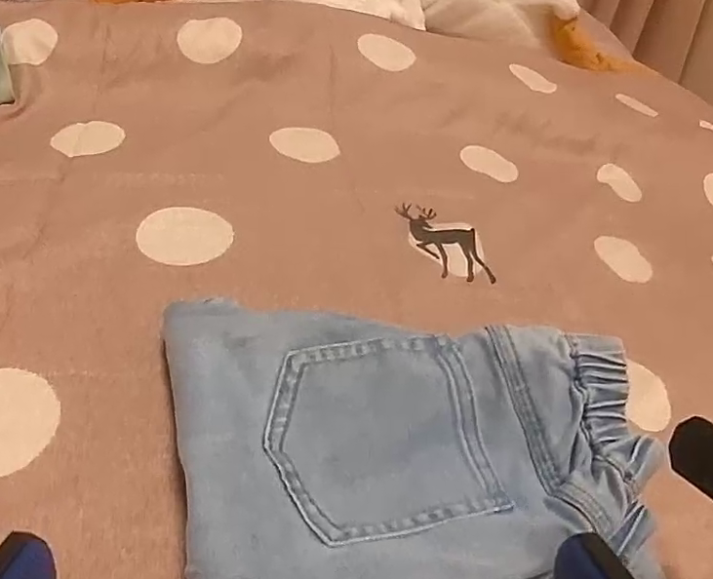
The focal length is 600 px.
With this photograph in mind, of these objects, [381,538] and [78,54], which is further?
[78,54]

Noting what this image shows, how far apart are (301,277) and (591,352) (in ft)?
0.620

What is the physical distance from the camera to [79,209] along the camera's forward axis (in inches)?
15.41

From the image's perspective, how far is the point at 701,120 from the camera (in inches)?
32.60

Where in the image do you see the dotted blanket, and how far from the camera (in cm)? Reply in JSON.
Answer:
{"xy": [77, 317], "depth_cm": 31.1}

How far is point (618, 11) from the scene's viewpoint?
1.389 meters

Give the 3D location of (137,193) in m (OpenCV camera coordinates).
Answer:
(-0.161, -0.075, 0.421)

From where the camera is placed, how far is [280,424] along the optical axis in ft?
0.826

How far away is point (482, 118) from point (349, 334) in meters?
0.447

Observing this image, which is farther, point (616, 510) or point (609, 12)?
point (609, 12)

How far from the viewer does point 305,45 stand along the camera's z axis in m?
0.599

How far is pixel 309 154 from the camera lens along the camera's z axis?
529 millimetres

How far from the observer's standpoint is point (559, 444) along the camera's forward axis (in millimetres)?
257

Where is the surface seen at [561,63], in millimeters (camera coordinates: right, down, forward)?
(291, -326, 776)

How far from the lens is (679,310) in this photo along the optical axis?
1.592 ft

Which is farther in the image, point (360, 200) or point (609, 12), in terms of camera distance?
point (609, 12)

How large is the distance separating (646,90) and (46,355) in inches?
34.51

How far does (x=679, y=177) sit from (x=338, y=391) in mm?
662
